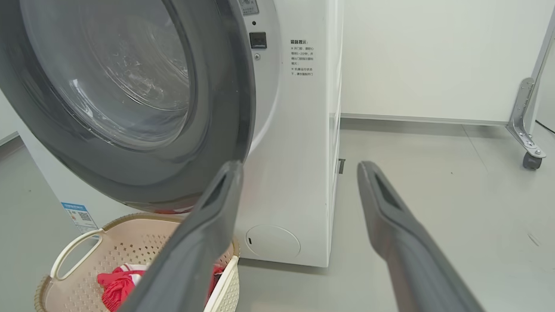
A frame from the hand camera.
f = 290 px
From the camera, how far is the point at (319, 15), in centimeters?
About 34.8 centimeters.
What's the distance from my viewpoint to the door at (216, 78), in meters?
About 0.327 meters.
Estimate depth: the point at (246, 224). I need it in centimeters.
About 56.1 centimeters.
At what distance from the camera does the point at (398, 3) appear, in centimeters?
About 82.8 centimeters.
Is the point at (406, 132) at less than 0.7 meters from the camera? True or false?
False.
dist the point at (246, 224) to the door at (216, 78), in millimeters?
About 319 millimeters.
